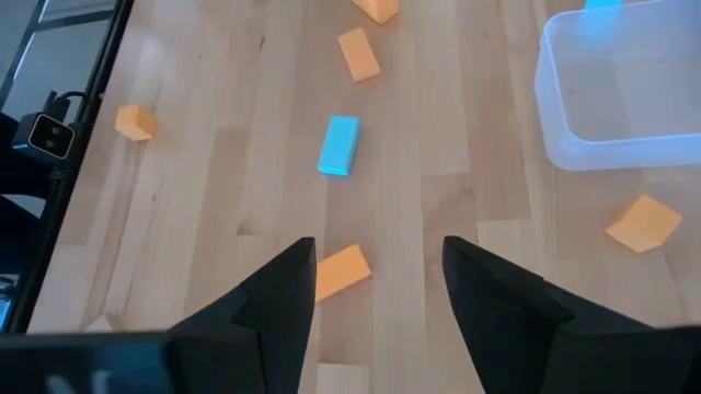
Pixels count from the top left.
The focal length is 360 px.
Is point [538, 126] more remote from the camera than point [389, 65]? No.
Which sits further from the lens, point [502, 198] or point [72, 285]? Point [72, 285].
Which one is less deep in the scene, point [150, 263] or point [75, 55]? Point [150, 263].
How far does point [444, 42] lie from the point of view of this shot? 40.2 cm.
